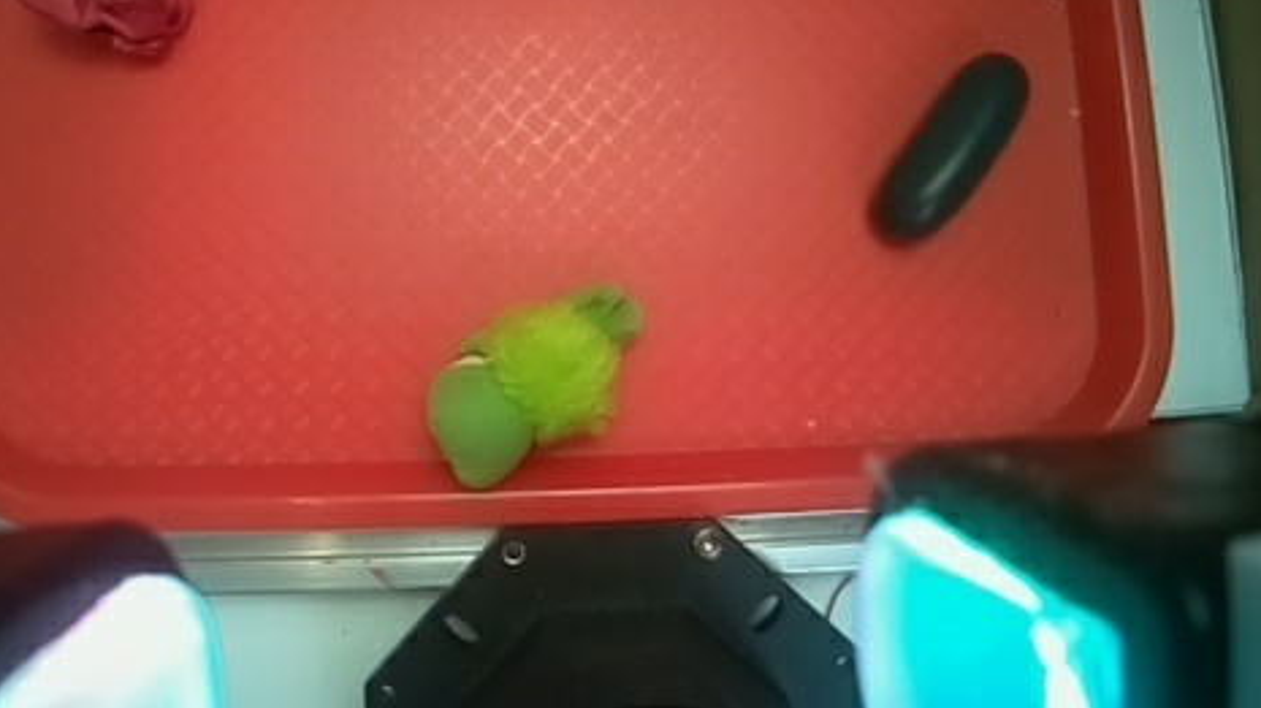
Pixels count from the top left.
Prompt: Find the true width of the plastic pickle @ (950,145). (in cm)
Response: 2.6 centimetres

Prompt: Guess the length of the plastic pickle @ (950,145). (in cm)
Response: 7.0 centimetres

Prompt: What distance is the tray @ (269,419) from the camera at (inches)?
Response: 11.1 inches

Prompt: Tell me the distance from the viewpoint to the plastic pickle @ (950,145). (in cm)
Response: 27.6 centimetres

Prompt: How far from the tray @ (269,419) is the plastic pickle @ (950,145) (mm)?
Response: 231 millimetres

